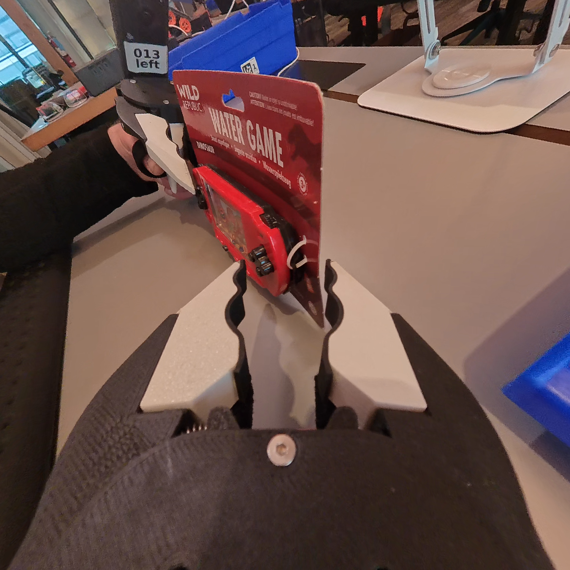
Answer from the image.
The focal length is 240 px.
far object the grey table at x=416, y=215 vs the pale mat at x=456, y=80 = pale mat
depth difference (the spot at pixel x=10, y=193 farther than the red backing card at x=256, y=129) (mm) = 187
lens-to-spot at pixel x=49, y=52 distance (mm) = 3336
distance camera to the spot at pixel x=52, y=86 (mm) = 3794
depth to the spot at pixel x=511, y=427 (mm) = 123
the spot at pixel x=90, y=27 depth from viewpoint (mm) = 4295
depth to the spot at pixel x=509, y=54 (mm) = 302
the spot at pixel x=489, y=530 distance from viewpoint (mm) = 40
